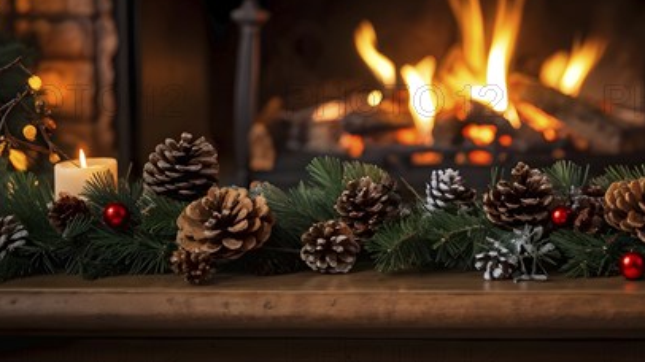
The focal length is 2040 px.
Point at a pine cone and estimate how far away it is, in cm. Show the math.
Position in the image: (224, 223)
Endpoints: (177, 234), (272, 215)
Apparent span = √((272 - 177)² + (234 - 215)²) = 97 px
Actual span ≈ 9.0 cm
Distance = focal length · actual span / apparent span = 2040 · 9.0 / 97 = 189.3 cm
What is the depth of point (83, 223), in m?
1.920
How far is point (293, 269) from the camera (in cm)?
193.7
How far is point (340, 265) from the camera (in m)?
1.918
